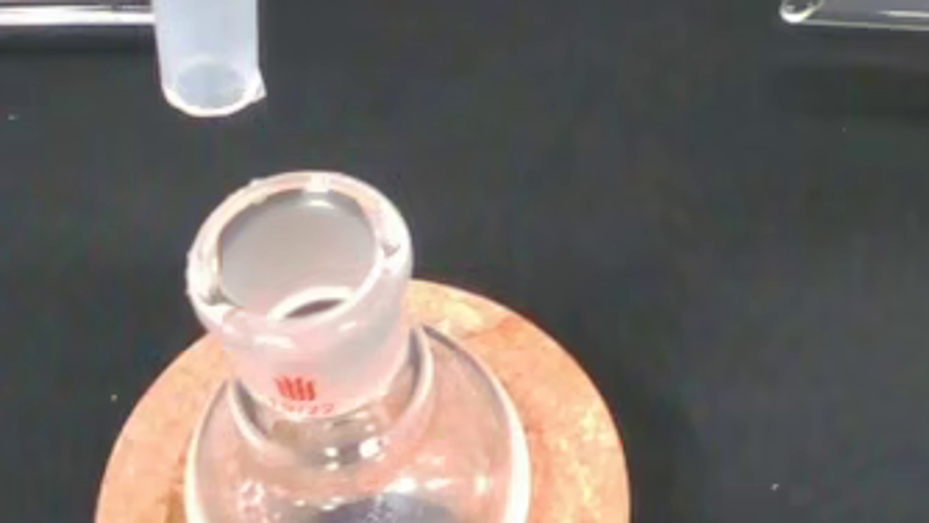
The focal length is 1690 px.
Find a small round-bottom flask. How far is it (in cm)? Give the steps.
Pixel: (357, 460)
Edges: (204, 415), (515, 415)
Size in pixels = 515 − 204 = 311 px
Real size ≈ 4.5 cm
Distance = focal length × real size ÷ size in pixels = 1690 × 4.5 ÷ 311 = 24.5 cm
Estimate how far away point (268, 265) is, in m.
0.207
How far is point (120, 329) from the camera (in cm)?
30.5
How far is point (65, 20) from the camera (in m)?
0.353
